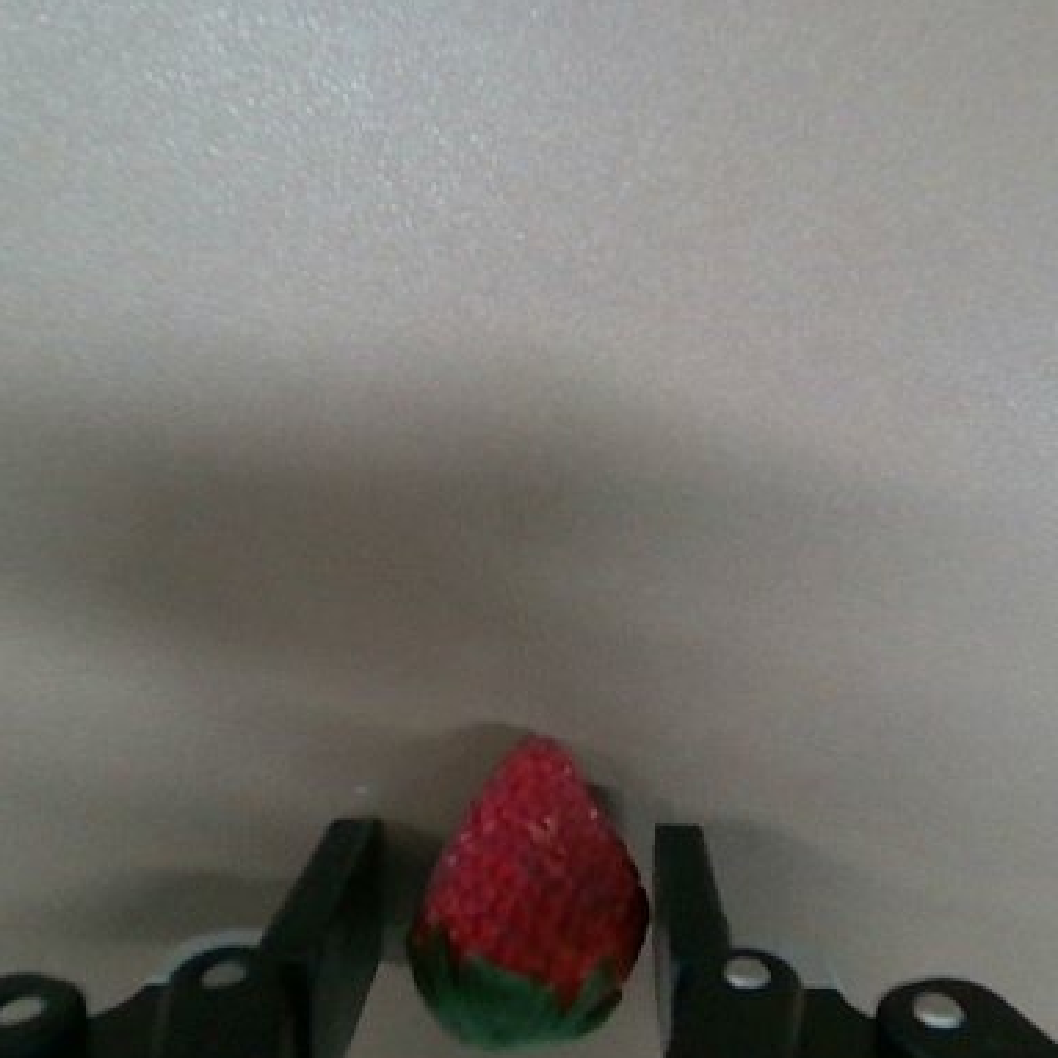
The width across the red strawberry seen at (531, 896) works out to 29 mm.
